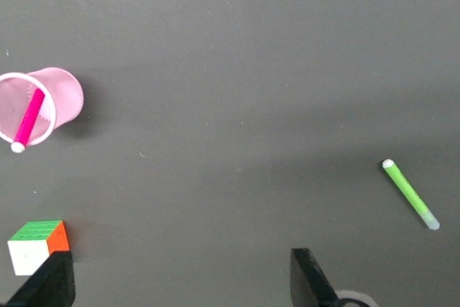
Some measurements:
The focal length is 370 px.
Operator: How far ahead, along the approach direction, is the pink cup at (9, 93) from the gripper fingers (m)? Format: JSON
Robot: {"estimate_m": 0.329}
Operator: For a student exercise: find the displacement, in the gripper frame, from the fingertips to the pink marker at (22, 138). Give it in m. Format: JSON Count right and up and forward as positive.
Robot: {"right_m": -0.212, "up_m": 0.032, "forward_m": 0.283}
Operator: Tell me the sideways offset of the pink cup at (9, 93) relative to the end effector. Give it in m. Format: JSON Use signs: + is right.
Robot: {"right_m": -0.250}
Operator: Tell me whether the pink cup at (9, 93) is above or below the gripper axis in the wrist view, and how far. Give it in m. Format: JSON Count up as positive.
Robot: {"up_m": 0.086}
